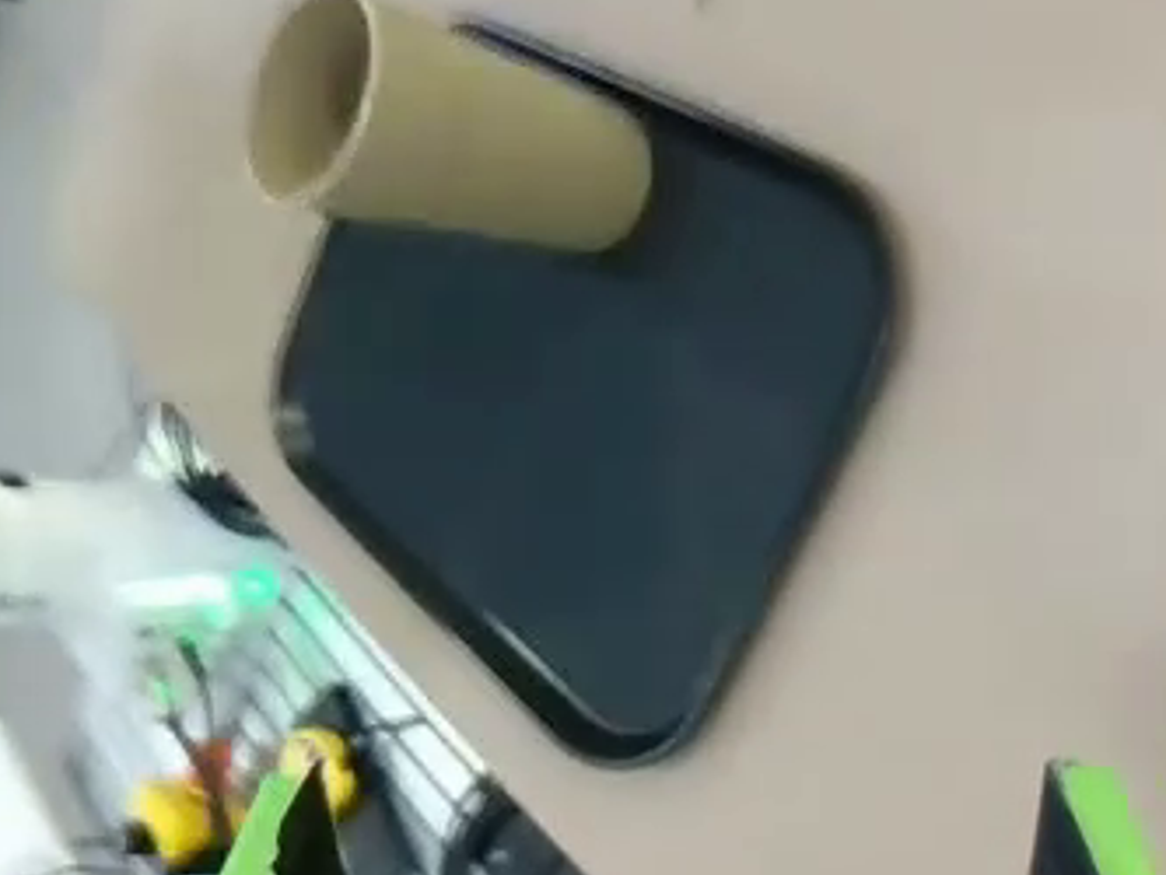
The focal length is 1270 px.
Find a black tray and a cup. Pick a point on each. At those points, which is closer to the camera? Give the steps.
Black tray: at (586, 453), depth ≈ 54.1 cm
Cup: at (390, 120), depth ≈ 41.3 cm
Depths: 41.3 < 54.1
Answer: cup
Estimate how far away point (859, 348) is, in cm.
45.5
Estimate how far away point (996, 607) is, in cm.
42.3
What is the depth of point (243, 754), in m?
0.946
